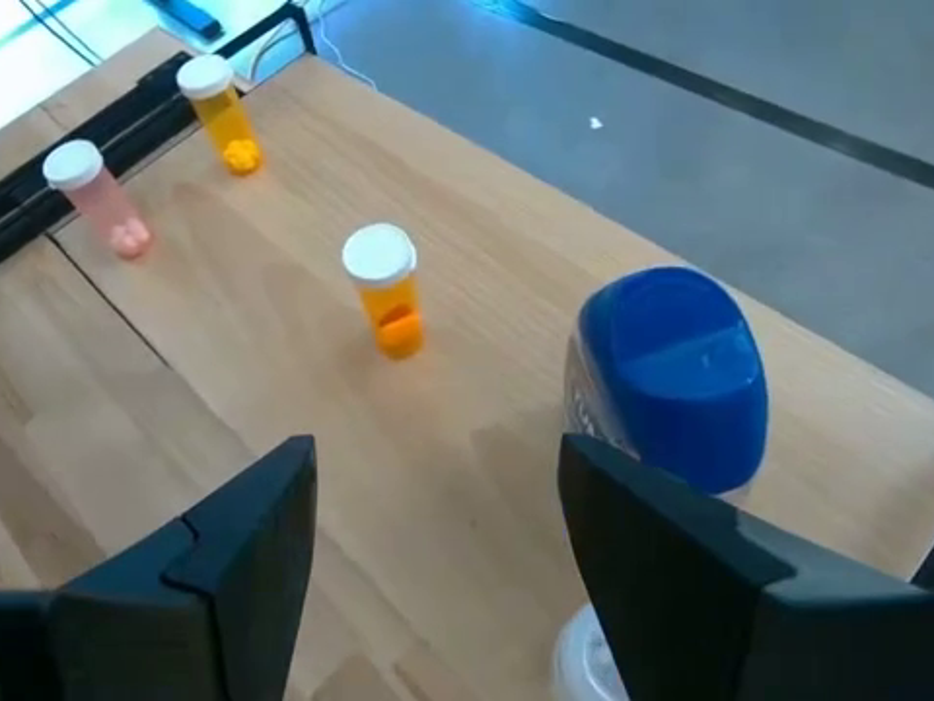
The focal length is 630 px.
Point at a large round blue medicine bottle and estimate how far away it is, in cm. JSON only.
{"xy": [670, 380], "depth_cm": 16.0}
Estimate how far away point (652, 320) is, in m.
0.169
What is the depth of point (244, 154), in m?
0.348
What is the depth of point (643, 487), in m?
0.082
